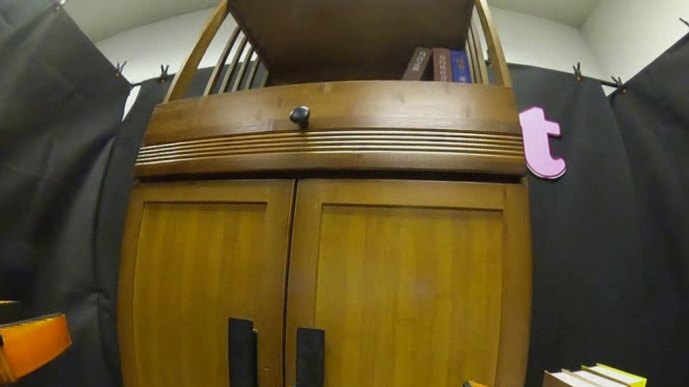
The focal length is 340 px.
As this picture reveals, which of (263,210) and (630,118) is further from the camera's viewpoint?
(630,118)

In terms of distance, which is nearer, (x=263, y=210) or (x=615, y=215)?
(x=263, y=210)

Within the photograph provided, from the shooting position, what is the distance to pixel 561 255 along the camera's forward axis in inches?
32.30

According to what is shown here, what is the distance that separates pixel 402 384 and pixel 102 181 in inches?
54.11

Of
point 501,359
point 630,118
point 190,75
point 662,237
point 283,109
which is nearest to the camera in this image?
point 501,359

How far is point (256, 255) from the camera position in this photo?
1.304 feet

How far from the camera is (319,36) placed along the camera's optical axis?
83.4 cm

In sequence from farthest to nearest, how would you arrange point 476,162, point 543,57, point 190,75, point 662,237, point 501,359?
point 543,57, point 662,237, point 190,75, point 476,162, point 501,359

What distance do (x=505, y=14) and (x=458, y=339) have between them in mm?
2506

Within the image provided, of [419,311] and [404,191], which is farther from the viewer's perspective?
[404,191]

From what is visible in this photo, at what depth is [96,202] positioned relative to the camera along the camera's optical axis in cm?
106.5

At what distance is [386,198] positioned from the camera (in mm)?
388

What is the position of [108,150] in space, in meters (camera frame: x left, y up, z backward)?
(1.017, 0.247, -1.162)

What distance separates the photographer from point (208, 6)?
2066 millimetres

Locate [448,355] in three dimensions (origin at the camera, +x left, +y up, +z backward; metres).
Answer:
(-0.112, -0.201, -0.313)

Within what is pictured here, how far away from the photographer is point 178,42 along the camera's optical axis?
6.285ft

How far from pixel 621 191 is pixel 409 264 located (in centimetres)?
99.2

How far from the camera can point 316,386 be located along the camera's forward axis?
30.4 centimetres

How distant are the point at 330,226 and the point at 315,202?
3.9 centimetres

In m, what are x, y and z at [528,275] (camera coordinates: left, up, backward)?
(-0.203, -0.099, -0.317)

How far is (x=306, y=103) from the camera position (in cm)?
45.9

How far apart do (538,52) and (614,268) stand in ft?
5.352

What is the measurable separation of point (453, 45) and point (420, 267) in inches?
28.49
